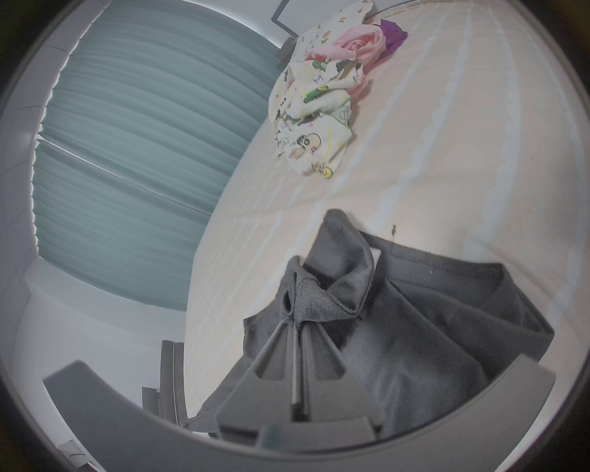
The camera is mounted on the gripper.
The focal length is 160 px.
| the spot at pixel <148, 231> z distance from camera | 1.312 meters |
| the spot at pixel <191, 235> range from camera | 1.546 meters |
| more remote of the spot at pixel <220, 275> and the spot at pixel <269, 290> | the spot at pixel <220, 275> |
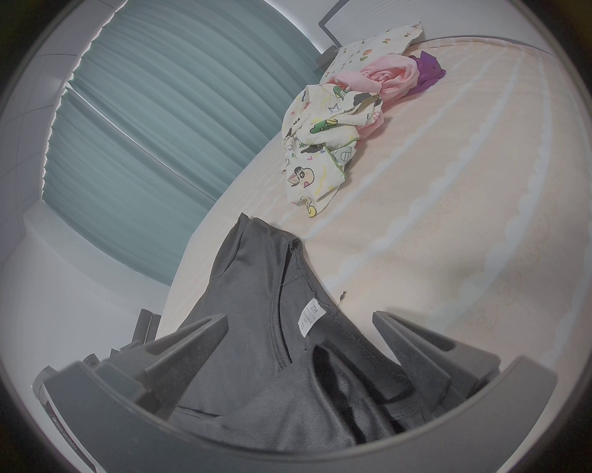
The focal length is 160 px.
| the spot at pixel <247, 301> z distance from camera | 0.212 meters |
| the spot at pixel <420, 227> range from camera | 0.111 meters |
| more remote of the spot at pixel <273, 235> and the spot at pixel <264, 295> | the spot at pixel <273, 235> |
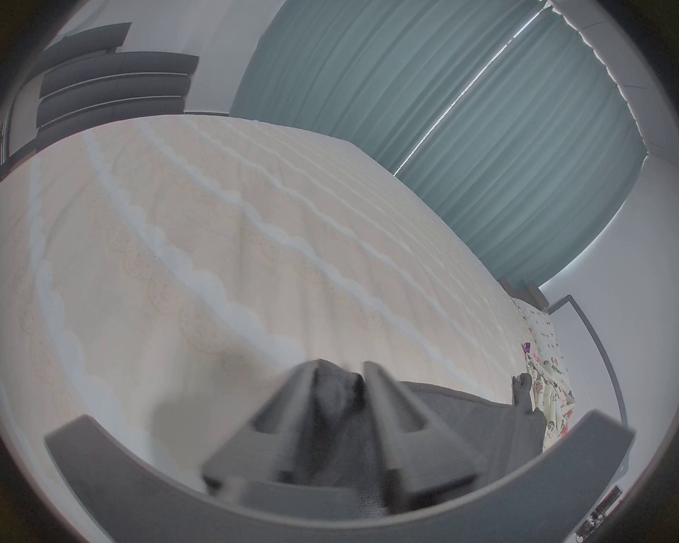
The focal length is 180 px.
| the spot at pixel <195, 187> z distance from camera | 0.131 meters |
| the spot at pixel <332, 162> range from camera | 0.403 meters |
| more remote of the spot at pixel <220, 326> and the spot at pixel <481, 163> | the spot at pixel <481, 163> |
